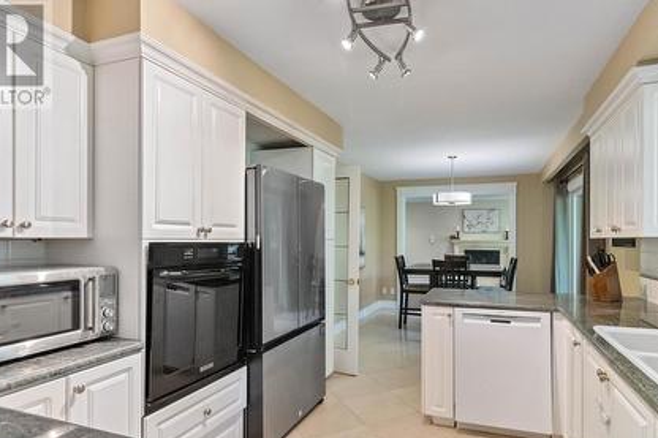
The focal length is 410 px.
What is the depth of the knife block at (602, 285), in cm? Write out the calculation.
Opposite edges: (611, 263), (610, 302)
Physical size ≈ 26.0 cm
Size in pixels = √((611 − 610)² + (302 − 263)²) = 39 px
Depth = focal length × physical size ÷ size in pixels = 410 × 26.0 ÷ 39 = 273.3 cm
